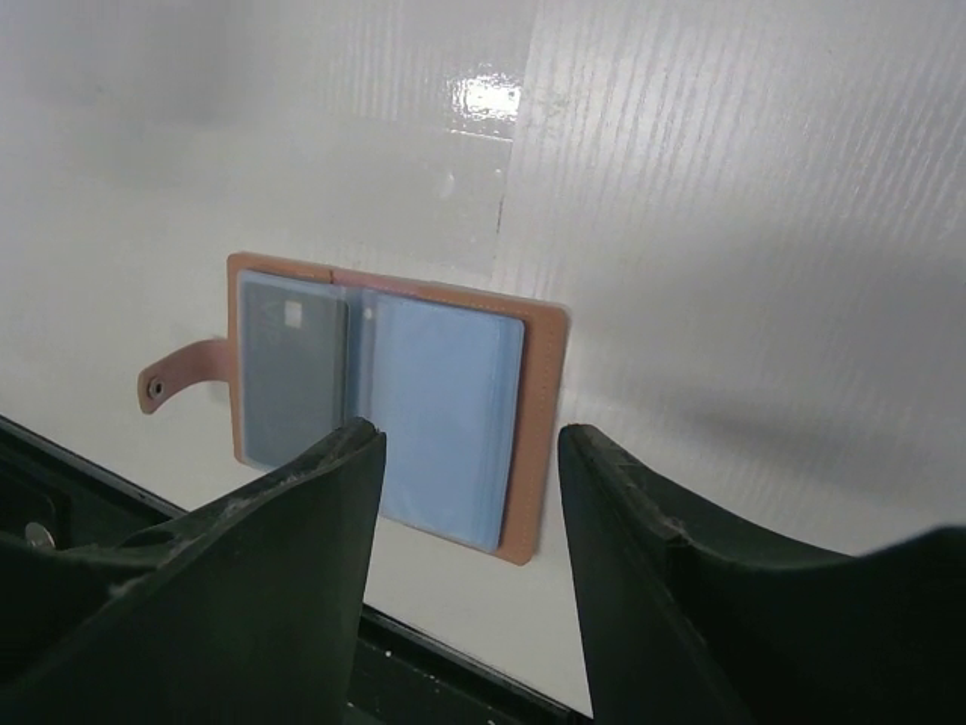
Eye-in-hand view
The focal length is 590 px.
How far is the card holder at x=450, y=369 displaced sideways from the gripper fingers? 0.9 cm left
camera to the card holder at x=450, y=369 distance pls 23.0 cm
